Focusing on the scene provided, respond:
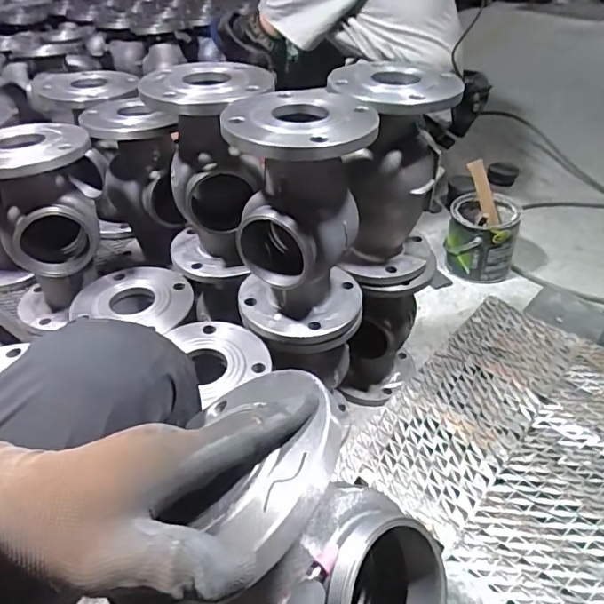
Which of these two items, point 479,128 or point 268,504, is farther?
point 479,128

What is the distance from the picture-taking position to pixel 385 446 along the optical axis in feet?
2.170

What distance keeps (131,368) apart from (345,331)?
0.396 m

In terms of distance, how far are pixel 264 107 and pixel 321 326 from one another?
287 millimetres

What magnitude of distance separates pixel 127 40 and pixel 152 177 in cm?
112.2

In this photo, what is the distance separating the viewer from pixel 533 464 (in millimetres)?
646

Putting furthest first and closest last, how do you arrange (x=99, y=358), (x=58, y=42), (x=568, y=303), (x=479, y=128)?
(x=479, y=128)
(x=58, y=42)
(x=568, y=303)
(x=99, y=358)

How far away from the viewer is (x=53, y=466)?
0.880ft

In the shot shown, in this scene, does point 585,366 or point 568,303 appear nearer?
point 585,366

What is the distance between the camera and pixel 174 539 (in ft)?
0.796

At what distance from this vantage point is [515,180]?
5.547 feet

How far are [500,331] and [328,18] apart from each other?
0.889 m

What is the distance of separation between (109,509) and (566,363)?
72.5 centimetres

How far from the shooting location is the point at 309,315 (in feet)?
2.317

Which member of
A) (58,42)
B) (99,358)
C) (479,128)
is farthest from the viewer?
(479,128)

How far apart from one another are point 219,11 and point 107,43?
15.61 inches

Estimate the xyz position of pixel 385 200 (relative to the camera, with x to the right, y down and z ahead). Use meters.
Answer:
(0.117, -0.143, 0.721)

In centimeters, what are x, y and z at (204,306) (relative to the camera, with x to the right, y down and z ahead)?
(-18.3, 0.9, 96.7)

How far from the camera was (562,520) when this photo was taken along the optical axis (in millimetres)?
594

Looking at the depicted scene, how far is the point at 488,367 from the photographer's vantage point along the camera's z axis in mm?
779

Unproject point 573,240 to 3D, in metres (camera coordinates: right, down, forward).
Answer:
(0.757, -0.172, 1.432)

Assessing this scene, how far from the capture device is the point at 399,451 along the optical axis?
0.659 m

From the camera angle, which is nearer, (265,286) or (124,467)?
(124,467)
